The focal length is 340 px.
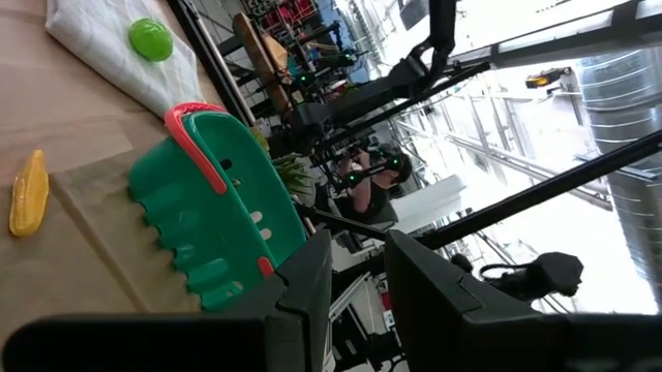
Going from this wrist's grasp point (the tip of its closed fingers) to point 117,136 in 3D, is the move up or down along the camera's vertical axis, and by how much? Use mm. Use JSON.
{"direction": "up", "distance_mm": 71}

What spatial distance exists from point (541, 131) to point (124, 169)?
4.13 m

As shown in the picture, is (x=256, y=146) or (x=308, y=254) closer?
(x=308, y=254)

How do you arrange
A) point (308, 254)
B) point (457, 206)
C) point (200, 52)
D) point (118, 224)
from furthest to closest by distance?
point (457, 206), point (200, 52), point (118, 224), point (308, 254)

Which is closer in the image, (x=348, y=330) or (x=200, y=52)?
(x=200, y=52)

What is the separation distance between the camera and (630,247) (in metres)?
2.43

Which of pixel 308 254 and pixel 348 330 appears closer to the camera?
pixel 308 254

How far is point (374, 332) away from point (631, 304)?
10.761ft

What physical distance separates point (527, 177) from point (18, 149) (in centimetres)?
437.2

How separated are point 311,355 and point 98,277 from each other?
0.798 feet

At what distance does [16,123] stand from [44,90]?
0.168 feet

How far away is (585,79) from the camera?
2337 millimetres

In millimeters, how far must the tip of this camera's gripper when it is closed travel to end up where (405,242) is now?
18

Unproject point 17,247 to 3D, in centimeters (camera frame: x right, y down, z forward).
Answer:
(-19.0, 3.5, 20.0)

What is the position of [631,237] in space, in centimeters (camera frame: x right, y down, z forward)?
(215.2, 34.7, 239.1)

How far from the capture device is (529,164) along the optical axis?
3.76 metres

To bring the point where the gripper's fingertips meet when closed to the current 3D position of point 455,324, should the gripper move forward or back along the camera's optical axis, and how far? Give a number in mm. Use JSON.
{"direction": "back", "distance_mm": 50}

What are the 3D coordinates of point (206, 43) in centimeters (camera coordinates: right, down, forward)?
(-27.6, -31.7, 72.6)

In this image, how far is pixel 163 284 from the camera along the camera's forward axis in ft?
0.98

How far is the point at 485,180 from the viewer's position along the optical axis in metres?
4.33

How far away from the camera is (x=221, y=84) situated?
720 mm

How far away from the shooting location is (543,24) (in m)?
2.24

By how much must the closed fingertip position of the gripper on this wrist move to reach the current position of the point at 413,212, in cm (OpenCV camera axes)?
(97.3, 26.6, 400.8)

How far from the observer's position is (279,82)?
6.145ft

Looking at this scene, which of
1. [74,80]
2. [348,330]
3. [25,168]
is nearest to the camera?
[25,168]

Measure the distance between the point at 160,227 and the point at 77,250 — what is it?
79 mm

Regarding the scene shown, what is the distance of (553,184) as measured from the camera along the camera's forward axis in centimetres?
73.4
